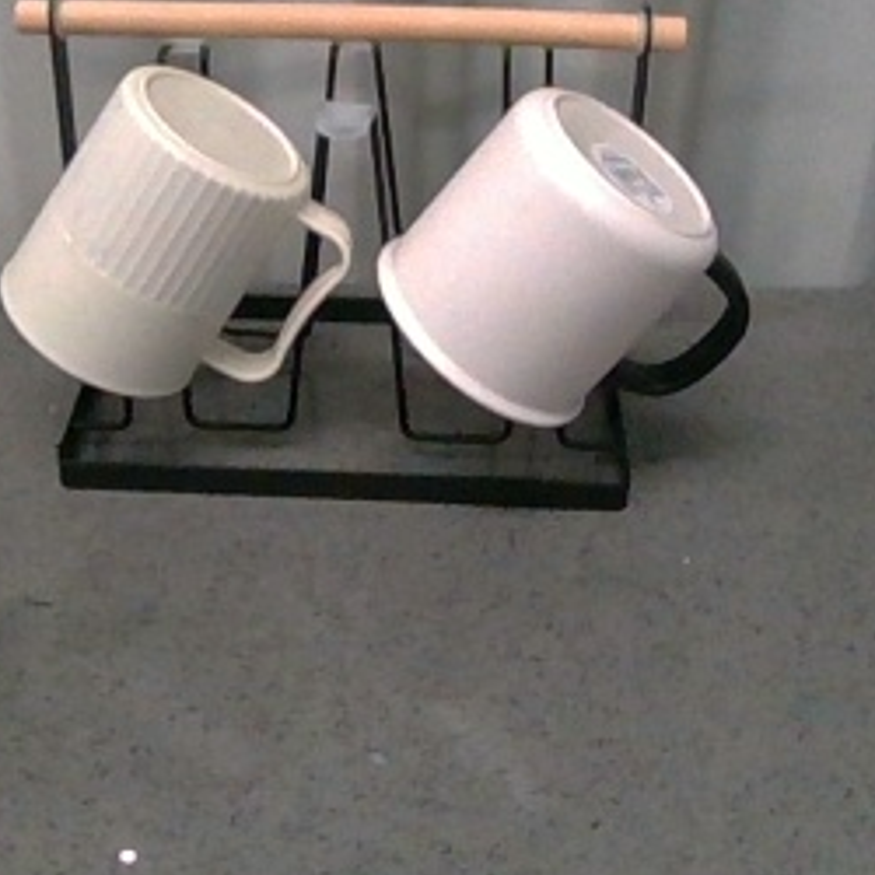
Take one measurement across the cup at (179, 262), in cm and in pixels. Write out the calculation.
Real size ≈ 11.6 cm
Edge pixels: (102, 386), (269, 119)
Apparent size = sqrt((269 - 102)^2 + (386 - 119)^2) = 315 px
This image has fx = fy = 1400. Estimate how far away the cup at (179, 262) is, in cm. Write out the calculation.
Distance from the camera = focal length * real size / apparent size = 1400 * 11.6 / 315 = 51.6 cm
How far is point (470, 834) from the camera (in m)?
0.415
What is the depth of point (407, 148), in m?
0.602
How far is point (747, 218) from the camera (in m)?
0.710
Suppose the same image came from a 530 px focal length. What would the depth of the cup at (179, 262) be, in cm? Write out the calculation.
Distance from the camera = focal length * real size / apparent size = 530 * 11.6 / 315 = 19.5 cm
